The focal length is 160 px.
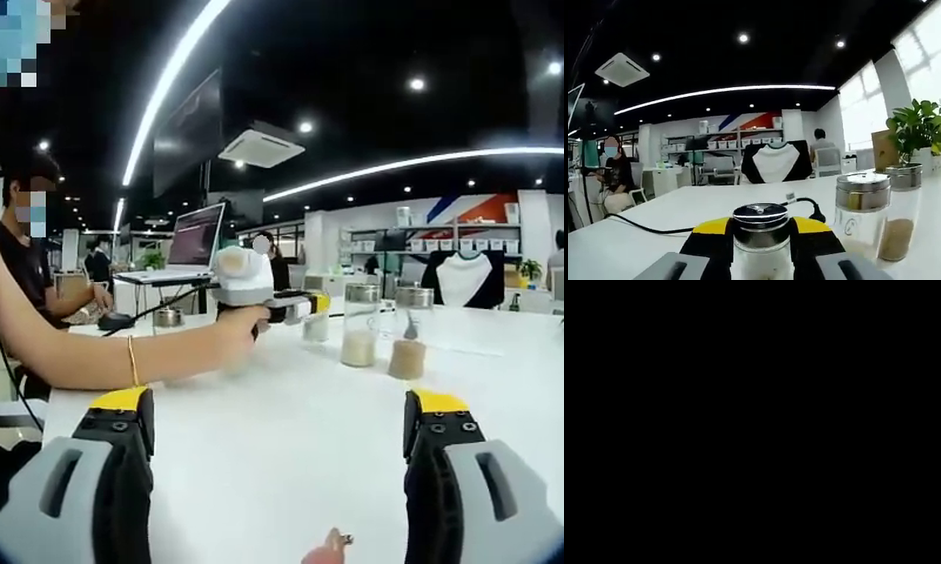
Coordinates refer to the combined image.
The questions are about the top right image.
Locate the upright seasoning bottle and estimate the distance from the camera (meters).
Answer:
(761,258), 0.080 meters

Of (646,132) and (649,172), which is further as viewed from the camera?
(646,132)

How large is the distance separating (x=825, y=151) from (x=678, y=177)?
10.181 ft

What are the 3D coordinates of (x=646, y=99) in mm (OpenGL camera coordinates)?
(-3289, 1283, -3793)

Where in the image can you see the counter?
[935,247]

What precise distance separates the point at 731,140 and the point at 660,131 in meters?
2.77

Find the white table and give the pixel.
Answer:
(609, 251)

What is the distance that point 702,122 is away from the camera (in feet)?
16.57

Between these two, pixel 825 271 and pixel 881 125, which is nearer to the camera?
pixel 825 271

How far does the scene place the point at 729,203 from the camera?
48.8 centimetres

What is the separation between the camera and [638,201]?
5.445ft

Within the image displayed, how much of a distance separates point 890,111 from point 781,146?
2399 millimetres

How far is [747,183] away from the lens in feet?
3.24

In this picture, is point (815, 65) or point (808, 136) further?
point (808, 136)

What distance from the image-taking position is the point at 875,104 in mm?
2333

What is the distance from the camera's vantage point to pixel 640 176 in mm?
1637

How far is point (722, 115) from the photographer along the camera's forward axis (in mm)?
5339

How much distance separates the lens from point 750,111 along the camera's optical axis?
532.5cm

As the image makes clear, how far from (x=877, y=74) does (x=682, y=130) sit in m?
5.76

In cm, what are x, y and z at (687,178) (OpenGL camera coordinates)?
(-169.5, -95.3, -355.2)
